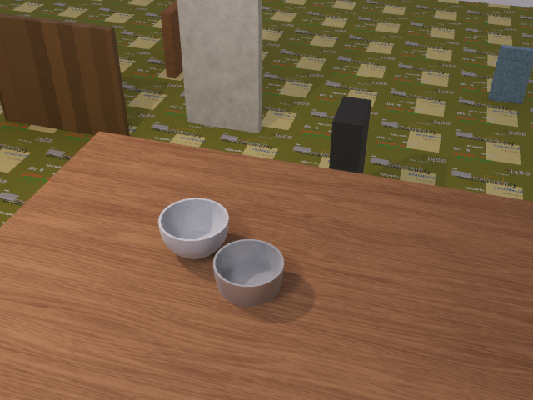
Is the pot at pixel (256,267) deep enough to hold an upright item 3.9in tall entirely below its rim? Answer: no
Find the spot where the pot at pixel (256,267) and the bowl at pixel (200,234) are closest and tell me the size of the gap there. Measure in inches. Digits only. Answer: 0.8
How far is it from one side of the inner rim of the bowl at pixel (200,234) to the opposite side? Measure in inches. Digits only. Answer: 4.9
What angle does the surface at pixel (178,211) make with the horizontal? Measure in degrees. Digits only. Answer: 83
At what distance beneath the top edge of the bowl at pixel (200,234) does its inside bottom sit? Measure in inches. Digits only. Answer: 2.4
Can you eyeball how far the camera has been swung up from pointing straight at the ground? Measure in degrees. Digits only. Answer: 54
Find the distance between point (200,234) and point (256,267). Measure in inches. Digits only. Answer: 5.7
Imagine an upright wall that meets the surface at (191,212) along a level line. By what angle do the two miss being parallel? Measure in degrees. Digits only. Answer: 13
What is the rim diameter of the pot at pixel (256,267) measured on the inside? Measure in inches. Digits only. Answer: 4.7
